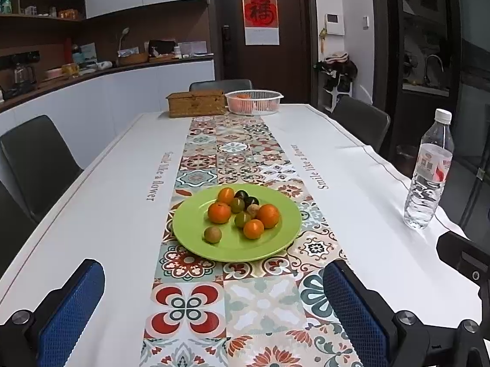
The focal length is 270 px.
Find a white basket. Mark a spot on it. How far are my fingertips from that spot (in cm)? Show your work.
Where the fingertips would meet: pixel (212, 255), depth ≈ 13.1 cm
White basket: pixel (253, 102), depth ≈ 107.6 cm
Ahead = object depth - fingertip depth = 107.6 - 13.1 = 94.5 cm
Right of the fingertips ≈ 16.8 cm
Down from the fingertips ≈ -38.7 cm
Straight-line distance = sqrt(ahead^2 + right^2 + down^2) = sqrt(94.5^2 + 16.8^2 + (-38.7)^2) = 103.5 cm
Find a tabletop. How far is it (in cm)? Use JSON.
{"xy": [87, 238], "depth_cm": 44.9}
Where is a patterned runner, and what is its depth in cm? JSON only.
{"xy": [217, 325], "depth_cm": 28.8}
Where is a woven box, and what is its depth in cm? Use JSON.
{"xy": [195, 103], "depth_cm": 114.0}
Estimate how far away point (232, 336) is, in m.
0.27
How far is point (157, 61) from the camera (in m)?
1.96
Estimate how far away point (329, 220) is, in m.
0.45
